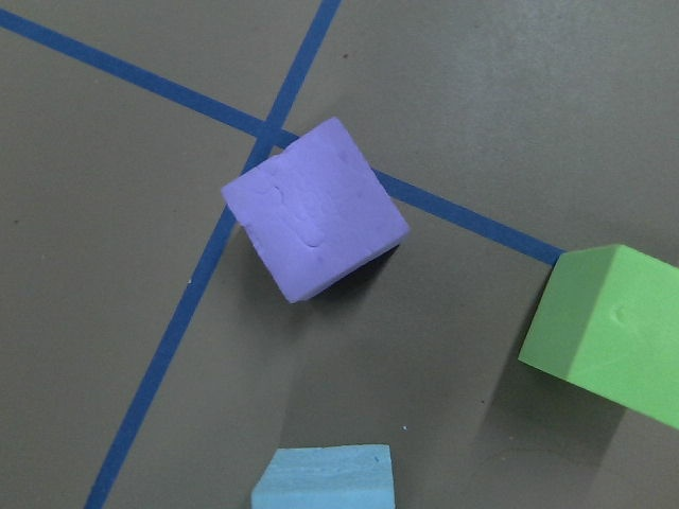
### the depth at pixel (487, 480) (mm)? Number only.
248

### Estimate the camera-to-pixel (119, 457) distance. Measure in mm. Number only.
258

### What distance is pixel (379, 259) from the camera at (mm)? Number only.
259

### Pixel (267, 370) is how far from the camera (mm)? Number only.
258

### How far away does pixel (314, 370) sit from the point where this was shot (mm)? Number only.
256

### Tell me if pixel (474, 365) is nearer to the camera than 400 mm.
Yes.

